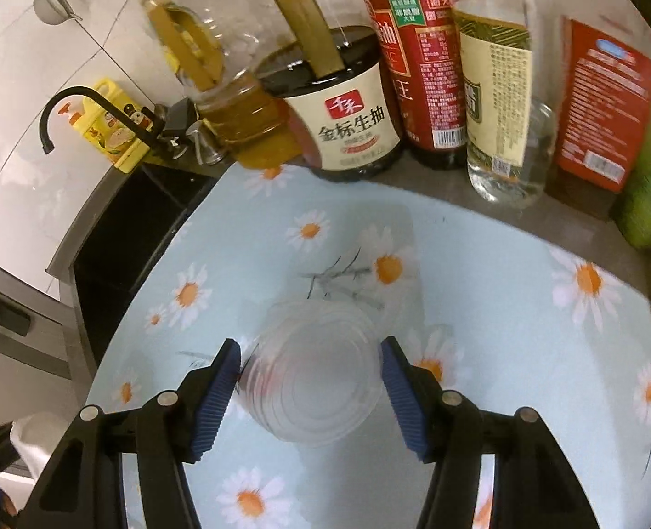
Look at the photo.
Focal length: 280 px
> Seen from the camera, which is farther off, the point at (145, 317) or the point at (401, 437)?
point at (145, 317)
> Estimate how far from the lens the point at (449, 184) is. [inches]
8.0
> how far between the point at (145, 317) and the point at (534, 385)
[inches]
13.7
